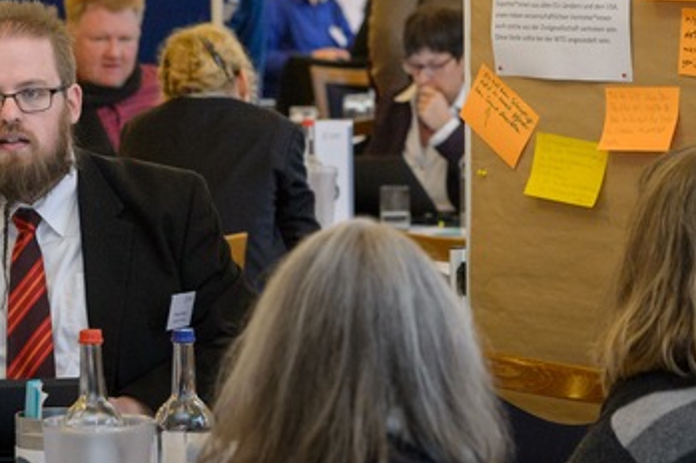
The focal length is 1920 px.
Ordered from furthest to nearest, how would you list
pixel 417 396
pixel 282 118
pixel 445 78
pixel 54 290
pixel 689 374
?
1. pixel 445 78
2. pixel 282 118
3. pixel 54 290
4. pixel 689 374
5. pixel 417 396

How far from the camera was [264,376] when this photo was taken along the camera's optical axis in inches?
71.5

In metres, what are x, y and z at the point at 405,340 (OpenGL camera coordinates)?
(0.05, -0.10, -1.80)

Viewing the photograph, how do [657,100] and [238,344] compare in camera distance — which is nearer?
[238,344]

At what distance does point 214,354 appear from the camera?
3.36 m

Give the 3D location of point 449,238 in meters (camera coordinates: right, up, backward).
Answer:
(0.27, -0.02, -5.02)

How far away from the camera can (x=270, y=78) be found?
9.86 metres

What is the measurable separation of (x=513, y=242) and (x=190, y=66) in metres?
1.48

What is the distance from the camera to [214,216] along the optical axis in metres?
3.44

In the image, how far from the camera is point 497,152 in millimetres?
3855

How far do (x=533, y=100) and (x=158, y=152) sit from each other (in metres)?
1.47

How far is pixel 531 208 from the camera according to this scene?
3.84m

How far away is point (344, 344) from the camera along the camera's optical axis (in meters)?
1.79

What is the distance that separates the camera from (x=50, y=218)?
3339 mm

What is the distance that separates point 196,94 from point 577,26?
166 cm

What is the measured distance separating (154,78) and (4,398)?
12.7ft

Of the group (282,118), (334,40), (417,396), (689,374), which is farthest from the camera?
(334,40)

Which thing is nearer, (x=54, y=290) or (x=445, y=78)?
(x=54, y=290)

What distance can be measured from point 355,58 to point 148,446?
6.70 m

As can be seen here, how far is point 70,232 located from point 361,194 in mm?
2341

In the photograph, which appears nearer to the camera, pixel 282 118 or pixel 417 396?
pixel 417 396

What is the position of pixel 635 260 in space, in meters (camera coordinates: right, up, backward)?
(0.36, -0.04, -2.42)

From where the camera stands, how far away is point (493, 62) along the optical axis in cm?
381
